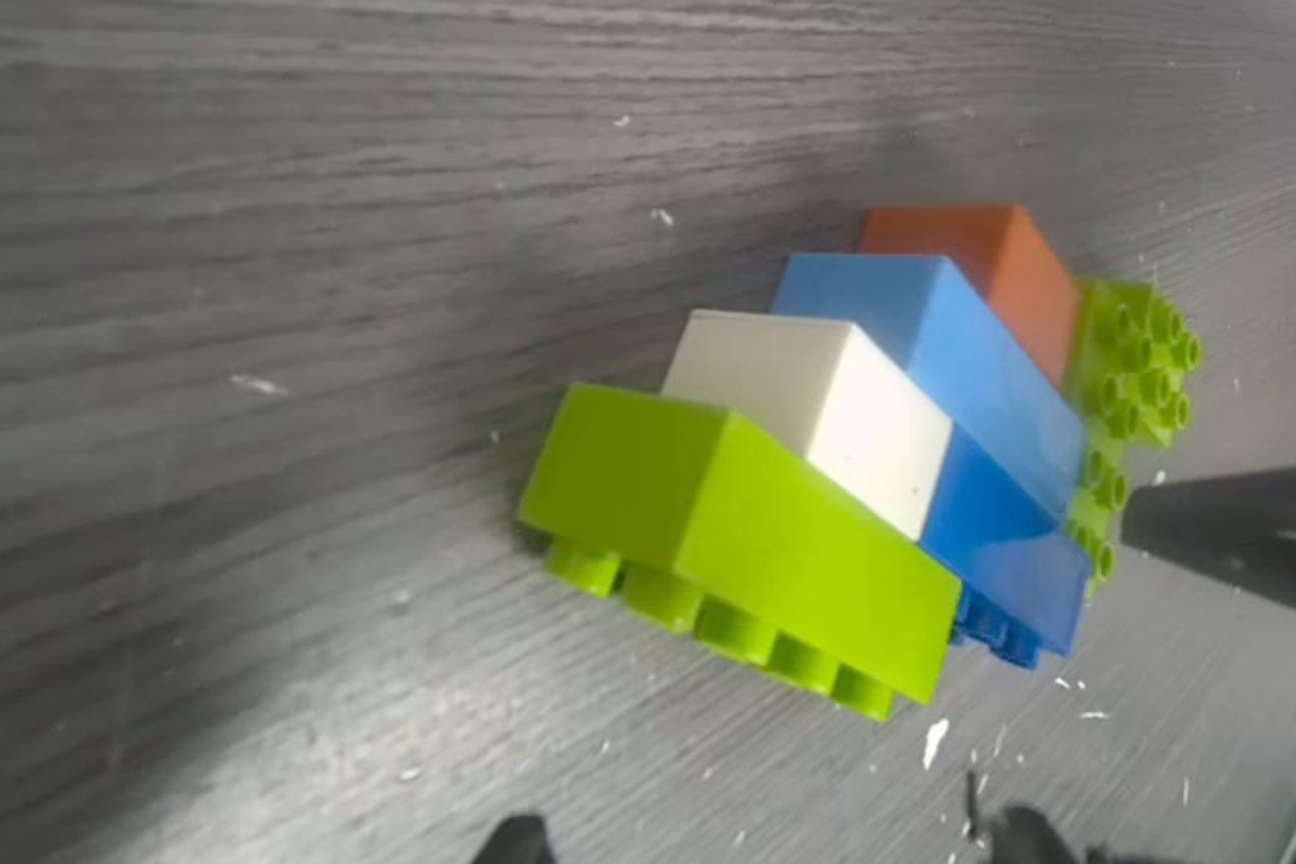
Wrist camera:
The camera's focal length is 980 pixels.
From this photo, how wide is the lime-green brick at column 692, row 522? Roughly 2.3 cm
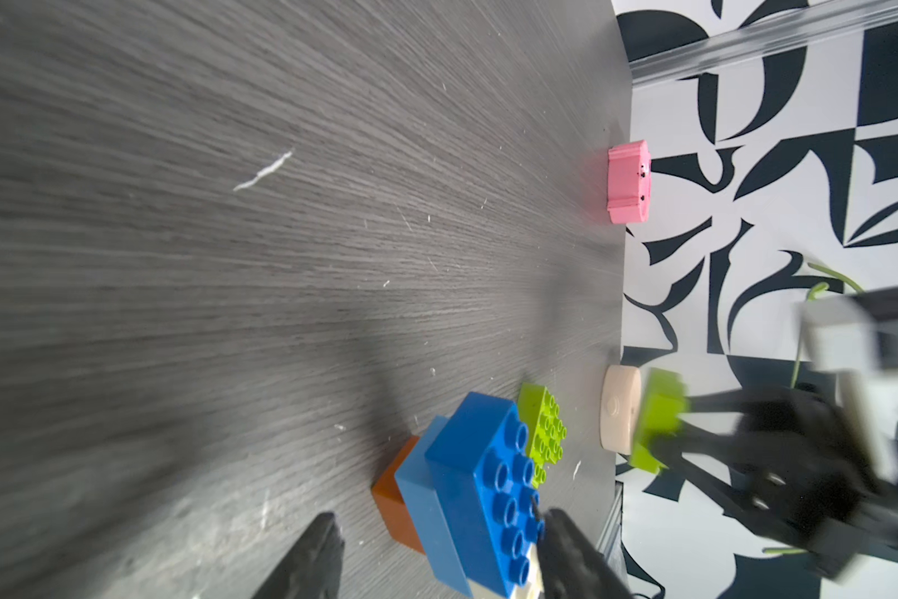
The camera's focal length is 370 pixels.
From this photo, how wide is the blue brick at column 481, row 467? Roughly 3.4 cm
